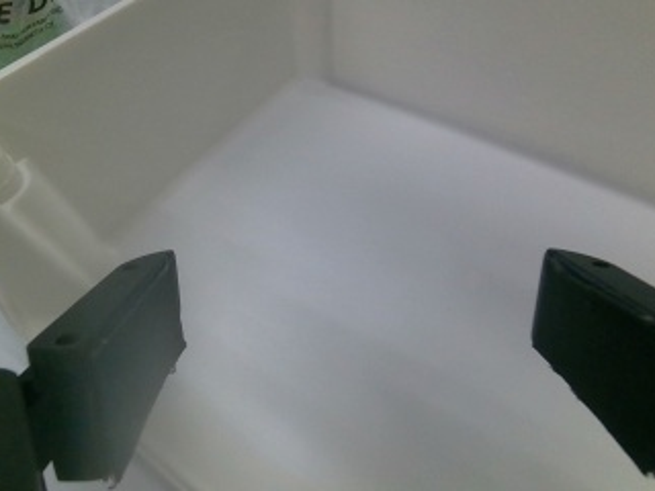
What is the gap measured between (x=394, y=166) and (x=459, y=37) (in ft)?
0.21

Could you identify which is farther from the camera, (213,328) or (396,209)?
(396,209)

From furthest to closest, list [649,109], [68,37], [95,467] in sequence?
[649,109] > [68,37] > [95,467]

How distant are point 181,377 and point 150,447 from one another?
0.077ft

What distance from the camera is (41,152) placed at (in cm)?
14.5

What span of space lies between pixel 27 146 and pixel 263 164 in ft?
0.32

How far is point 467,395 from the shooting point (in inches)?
5.93

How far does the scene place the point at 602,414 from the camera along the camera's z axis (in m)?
0.08

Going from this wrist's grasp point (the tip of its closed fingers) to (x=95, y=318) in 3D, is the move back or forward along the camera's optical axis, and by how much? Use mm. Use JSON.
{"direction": "back", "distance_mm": 44}

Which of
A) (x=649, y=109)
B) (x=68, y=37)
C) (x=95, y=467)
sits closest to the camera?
(x=95, y=467)

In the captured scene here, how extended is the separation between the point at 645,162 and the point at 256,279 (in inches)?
6.68

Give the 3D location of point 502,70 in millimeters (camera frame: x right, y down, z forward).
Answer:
(78, -78, 199)

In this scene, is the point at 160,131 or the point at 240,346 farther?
the point at 160,131

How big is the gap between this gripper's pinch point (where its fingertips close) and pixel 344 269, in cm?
6.7

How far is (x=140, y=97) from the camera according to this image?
16.9cm

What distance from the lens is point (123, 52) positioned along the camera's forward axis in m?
0.16

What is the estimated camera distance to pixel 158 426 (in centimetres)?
14.5

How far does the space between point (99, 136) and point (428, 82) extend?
0.504ft

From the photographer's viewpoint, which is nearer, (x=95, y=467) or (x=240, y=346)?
(x=95, y=467)

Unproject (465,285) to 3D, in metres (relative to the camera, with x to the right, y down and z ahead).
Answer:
(0.054, 0.016, 0.175)

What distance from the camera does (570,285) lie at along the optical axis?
3.39 inches

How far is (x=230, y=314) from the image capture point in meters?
0.17

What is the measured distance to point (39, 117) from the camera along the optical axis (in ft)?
0.46

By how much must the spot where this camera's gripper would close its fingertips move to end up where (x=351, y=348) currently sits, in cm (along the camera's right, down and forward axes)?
(0.2, 2.9, 4.8)

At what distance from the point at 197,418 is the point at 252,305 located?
0.146 feet

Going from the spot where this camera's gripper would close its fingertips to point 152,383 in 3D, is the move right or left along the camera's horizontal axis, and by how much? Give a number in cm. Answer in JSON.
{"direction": "left", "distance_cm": 3.9}

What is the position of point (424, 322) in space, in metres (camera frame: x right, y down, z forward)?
(0.036, 0.029, 0.166)
